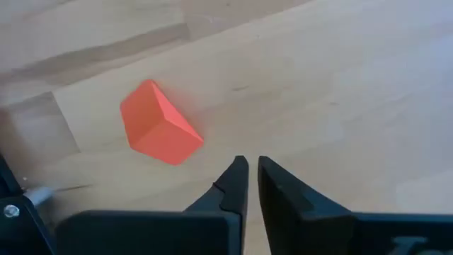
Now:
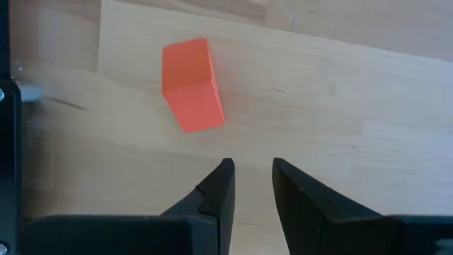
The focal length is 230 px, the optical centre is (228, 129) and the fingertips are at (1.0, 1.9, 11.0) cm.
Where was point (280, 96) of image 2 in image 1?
[244, 92]
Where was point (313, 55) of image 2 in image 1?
[250, 41]
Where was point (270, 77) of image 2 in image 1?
[224, 81]
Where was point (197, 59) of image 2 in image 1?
[148, 101]
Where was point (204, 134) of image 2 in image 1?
[192, 159]
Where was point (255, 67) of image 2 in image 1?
[206, 79]
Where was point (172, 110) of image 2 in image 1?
[147, 157]
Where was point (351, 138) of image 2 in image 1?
[328, 95]
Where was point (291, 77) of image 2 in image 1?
[243, 70]
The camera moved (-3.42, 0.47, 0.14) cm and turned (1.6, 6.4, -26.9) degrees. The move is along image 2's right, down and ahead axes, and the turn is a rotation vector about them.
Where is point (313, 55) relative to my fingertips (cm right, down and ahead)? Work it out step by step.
In image 1: (250, 41)
Lens distortion: small
Corrected for the turn = (250, 41) rotated by (-1.6, -6.4, 26.9) degrees = (260, 62)
Disparity in x = 260 − 313 = -53 px
Pixels from centre = 260 − 228 = 32 px
Depth = (focal length × move right − pixels from centre × move ahead) ÷ disparity = (230 × (-3.42) − 32 × 0.14) ÷ (-53) = (-786.6 − 4.48) ÷ (-53) = -791.08 ÷ (-53) = 14.9 cm
Right of the camera = (x − centre x) × depth ÷ focal length = (313 − 228) × 14.9 ÷ 230 = 5.5 cm
Down from the camera = (y − centre y) × depth ÷ focal length = (55 − 129) × 14.9 ÷ 230 = -4.8 cm
Offset = (right, down, depth) − fingertips = (5.5, -4.8, 14.9) − (1.0, 1.9, 11.0) = (4.5, -6.7, 3.9) cm
If I closed now, would that point be between the fingertips? no
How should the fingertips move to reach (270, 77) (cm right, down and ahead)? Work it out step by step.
In image 1: (224, 81)
Lens distortion: small
Corrected for the turn = (224, 81) rotated by (-1.6, -6.4, 26.9) degrees = (220, 85)
Disparity in x = 220 − 270 = -50 px
Pixels from centre = 220 − 228 = -8 px
Depth = (focal length × move right − pixels from centre × move ahead) ÷ disparity = (230 × (-3.42) − (-8) × 0.14) ÷ (-50) = (-786.6 − (-1.12)) ÷ (-50) = -785.48 ÷ (-50) = 15.7 cm
Right of the camera = (x − centre x) × depth ÷ focal length = (270 − 228) × 15.7 ÷ 230 = 2.9 cm
Down from the camera = (y − centre y) × depth ÷ focal length = (77 − 129) × 15.7 ÷ 230 = -3.5 cm
Offset = (right, down, depth) − fingertips = (2.9, -3.5, 15.7) − (1.0, 1.9, 11.0) = (1.9, -5.4, 4.7) cm
If I closed now, would that point be between the fingertips? no
